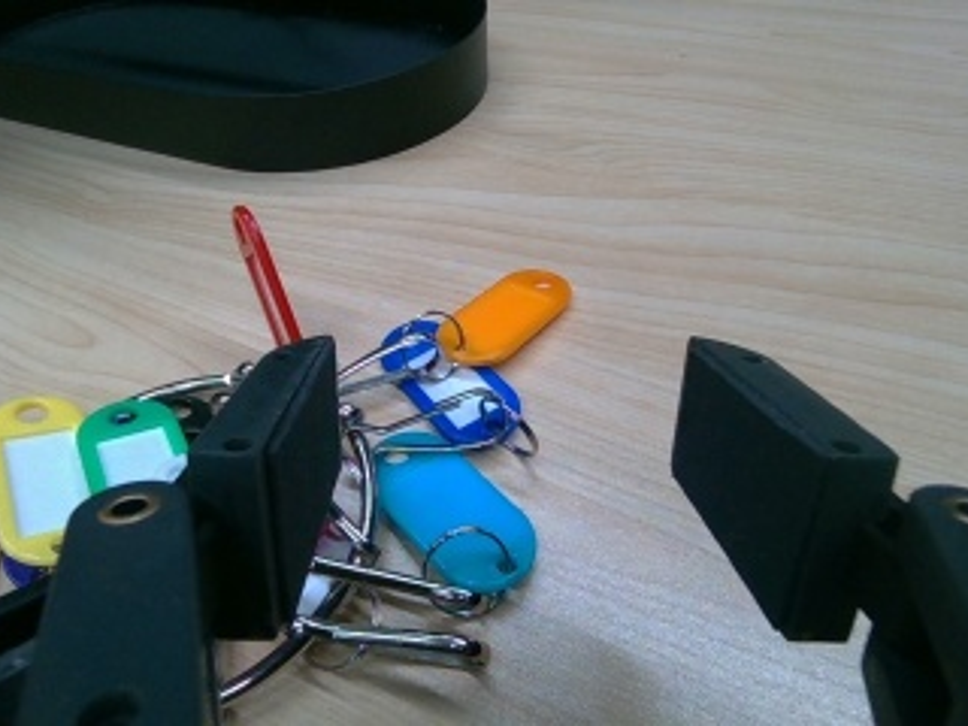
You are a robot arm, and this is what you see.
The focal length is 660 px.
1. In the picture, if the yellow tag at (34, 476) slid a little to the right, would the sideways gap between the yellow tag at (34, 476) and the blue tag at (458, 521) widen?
no
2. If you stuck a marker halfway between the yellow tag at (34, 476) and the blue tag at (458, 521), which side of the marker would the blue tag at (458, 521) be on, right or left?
right
